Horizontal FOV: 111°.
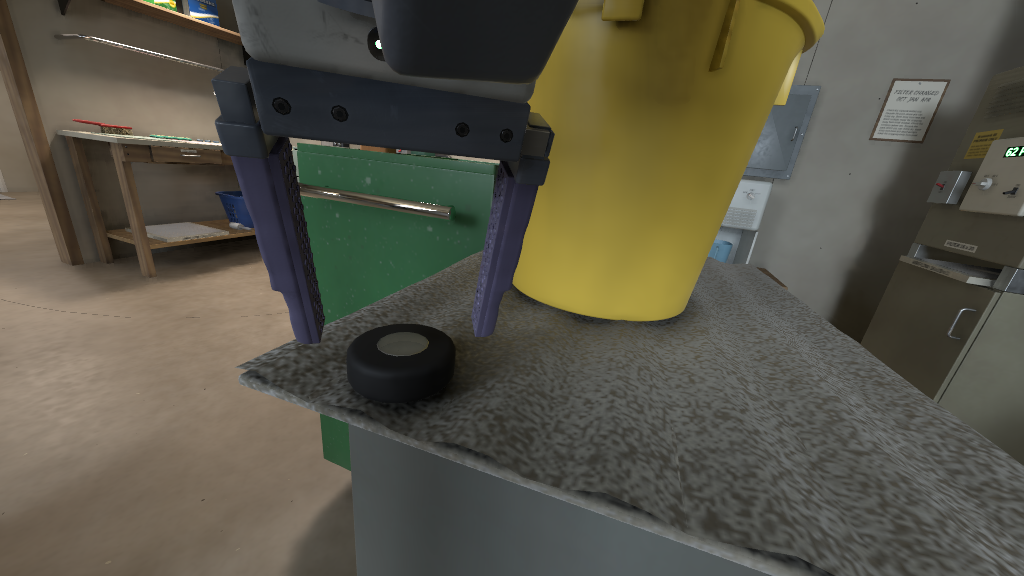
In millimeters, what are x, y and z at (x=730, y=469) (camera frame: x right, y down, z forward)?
(109, 91, 180)

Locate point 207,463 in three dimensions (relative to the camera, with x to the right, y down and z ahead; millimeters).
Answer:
(-948, 546, 1120)

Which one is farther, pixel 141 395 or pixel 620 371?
pixel 141 395

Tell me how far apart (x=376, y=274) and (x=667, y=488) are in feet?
2.345

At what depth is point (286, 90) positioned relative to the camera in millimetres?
101

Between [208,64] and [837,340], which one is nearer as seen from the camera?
[837,340]

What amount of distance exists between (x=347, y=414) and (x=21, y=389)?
6.869ft

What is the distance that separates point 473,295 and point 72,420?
1.744m

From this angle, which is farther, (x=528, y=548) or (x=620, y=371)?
(x=528, y=548)

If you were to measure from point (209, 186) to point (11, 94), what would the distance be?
1.085 m

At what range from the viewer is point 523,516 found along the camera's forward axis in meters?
0.304

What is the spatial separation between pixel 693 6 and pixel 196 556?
137.5cm

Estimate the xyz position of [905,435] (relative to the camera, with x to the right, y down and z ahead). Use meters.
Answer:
(0.248, 0.093, 0.227)

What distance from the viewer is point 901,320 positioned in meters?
1.591

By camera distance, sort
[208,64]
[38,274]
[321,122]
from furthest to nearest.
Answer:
[208,64] → [38,274] → [321,122]

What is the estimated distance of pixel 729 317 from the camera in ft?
1.309

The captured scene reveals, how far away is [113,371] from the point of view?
148.4 centimetres

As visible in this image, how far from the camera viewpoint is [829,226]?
2.169m

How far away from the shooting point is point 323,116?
107 millimetres

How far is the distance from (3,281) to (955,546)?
3.797 meters

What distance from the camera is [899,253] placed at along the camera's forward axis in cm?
208.6

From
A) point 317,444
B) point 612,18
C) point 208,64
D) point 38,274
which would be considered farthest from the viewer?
point 208,64

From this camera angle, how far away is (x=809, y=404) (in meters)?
0.242
